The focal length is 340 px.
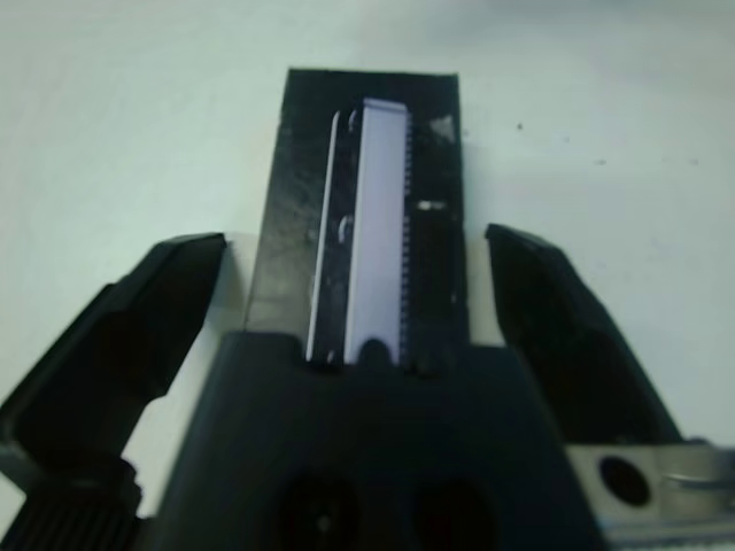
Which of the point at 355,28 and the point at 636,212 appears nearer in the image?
the point at 636,212

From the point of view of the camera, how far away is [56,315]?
9.4 cm

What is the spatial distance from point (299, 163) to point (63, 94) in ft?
0.330

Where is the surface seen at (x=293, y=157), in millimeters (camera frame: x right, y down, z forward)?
(-14, -30, 85)

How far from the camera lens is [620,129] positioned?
111mm

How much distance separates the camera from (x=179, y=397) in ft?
0.287

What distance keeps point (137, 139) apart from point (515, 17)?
142 mm

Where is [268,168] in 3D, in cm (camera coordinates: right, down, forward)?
(-2.5, -3.4, 10.7)

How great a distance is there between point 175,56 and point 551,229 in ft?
0.460

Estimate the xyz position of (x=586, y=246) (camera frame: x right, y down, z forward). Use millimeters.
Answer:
(70, -9, 99)

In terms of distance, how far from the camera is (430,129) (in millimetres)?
89

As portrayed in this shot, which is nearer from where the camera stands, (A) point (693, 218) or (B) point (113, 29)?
(A) point (693, 218)

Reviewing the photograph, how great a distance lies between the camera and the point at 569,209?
0.336 ft

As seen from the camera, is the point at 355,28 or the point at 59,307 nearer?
the point at 59,307

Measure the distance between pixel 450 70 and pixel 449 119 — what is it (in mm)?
43

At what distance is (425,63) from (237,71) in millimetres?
66

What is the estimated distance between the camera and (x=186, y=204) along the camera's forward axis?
0.104m

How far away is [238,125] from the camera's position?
11.2 cm

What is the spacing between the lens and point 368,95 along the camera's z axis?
0.092 m

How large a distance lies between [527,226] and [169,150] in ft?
0.376

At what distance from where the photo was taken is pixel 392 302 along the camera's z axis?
7.3 centimetres
